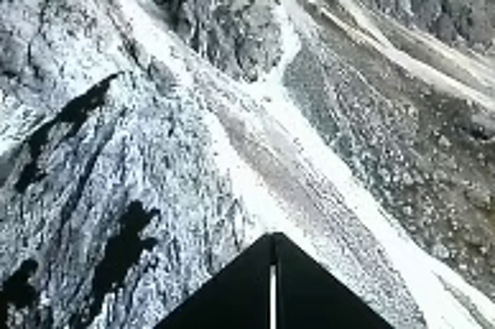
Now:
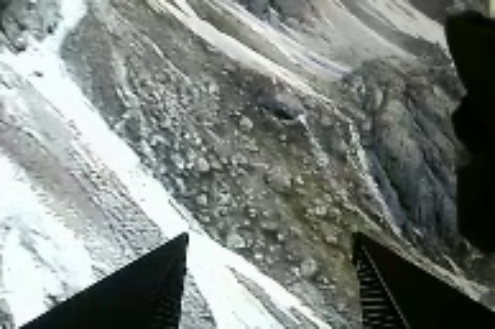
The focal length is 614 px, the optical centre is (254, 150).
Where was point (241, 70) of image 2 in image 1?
[436, 93]
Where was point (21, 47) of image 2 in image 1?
[254, 77]
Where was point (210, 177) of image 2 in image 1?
[414, 190]
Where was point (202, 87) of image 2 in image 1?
[402, 110]
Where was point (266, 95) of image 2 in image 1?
[462, 116]
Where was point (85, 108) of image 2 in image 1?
[305, 127]
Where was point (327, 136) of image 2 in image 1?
out of view
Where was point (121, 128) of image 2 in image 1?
[335, 145]
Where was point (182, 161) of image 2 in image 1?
[388, 175]
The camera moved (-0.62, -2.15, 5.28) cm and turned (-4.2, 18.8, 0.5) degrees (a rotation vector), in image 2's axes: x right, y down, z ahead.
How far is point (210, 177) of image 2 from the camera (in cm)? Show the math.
In image 1: (414, 190)
Lens distortion: small
With the camera's turn undone = (414, 190) rotated by (4.2, -18.8, -0.5) degrees = (209, 144)
Shift in y = 144 - 177 = -33 px
Pixels from centre = 144 - 150 = -6 px
Depth = (focal length × move down - pixels from centre × move ahead) / shift = (614 × (-2.15) - (-6) × 5.28) / (-33) = (-1320.1 - (-31.68)) / (-33) = -1288.42 / (-33) = 39.0 cm
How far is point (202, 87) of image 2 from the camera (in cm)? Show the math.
In image 1: (402, 110)
Lens distortion: small
With the camera's turn undone = (402, 110) rotated by (4.2, -18.8, -0.5) degrees = (197, 65)
Shift in y = 65 - 87 = -22 px
Pixels from centre = 65 - 150 = -85 px
Depth = (focal length × move down - pixels from centre × move ahead) / shift = (614 × (-2.15) - (-85) × 5.28) / (-22) = (-1320.1 - (-448.8)) / (-22) = -871.3 / (-22) = 39.6 cm
